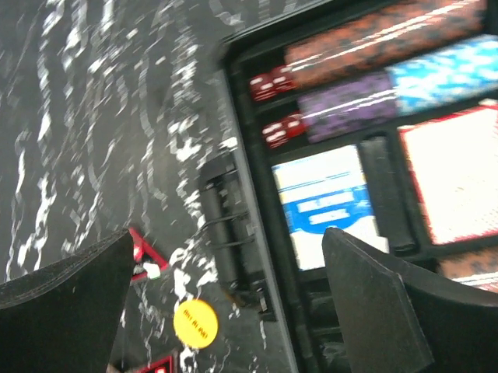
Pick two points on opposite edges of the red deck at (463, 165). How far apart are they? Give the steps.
True span ≈ 9.0 cm
Opposite edges: (449, 116), (485, 236)
Span in the image = √((485 − 449)² + (236 − 116)²) = 125 px
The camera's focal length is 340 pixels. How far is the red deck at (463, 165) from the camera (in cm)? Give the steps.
Depth = focal length × true span / span in the image = 340 × 9.0 / 125 = 24.5 cm
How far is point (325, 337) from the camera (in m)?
0.28
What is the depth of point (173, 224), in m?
0.35
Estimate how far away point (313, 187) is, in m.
0.27
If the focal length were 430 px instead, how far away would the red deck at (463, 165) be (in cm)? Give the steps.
Depth = focal length × true span / span in the image = 430 × 9.0 / 125 = 31.0 cm
